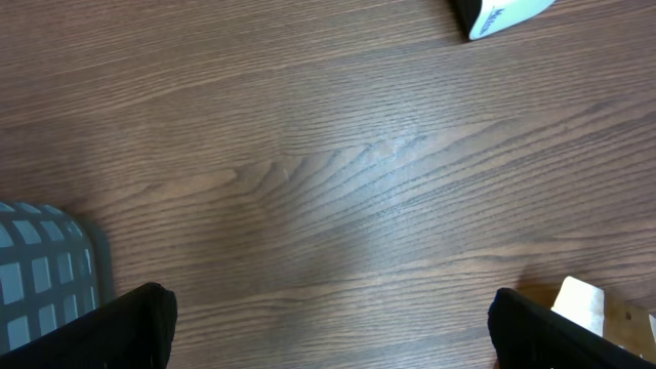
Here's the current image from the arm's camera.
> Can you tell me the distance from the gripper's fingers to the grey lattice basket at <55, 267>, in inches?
9.3in
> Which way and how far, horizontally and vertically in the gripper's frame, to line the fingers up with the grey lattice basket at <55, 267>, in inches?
left: 7.6in and down: 3.2in
